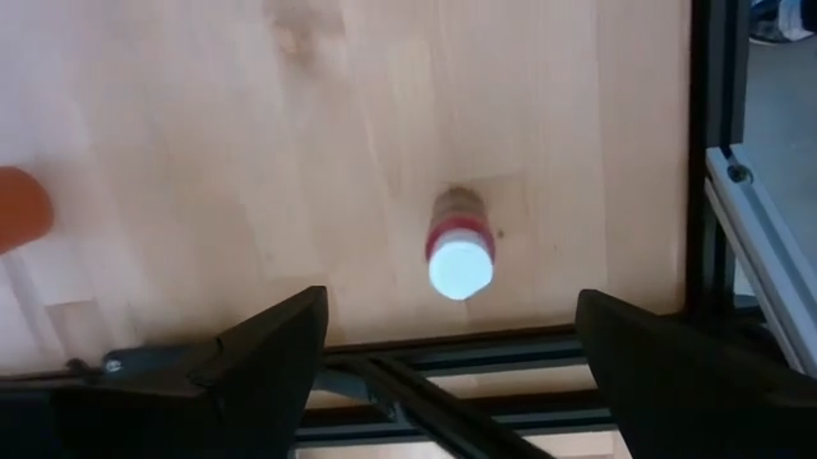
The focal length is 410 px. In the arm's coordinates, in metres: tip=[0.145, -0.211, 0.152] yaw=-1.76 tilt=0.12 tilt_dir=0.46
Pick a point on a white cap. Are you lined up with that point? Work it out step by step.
White cap: at (461, 265)
Spot straight below the gripper: (449, 236)
Offset right in the image ≈ 0.005 m
Offset up in the image ≈ -0.010 m
Image right, in the arm's axes = (cos(yaw), sin(yaw)) = (cos(-1.76), sin(-1.76)) = (-0.188, -0.982)
Image up, in the arm's axes = (-sin(yaw), cos(yaw)) = (0.982, -0.188)
Move = offset right · image right + offset up · image up = 0.005 · (-0.188, -0.982) + (-0.010) · (0.982, -0.188) = (-0.011, -0.003) m
New position = tip + move = (0.145, -0.211) + (-0.011, -0.003) = (0.134, -0.214) m
Length of the move = √((-0.011)² + (-0.003)²) = 0.011 m
Lined up (within 0.02 m)? 0.011 < 0.02, so yes
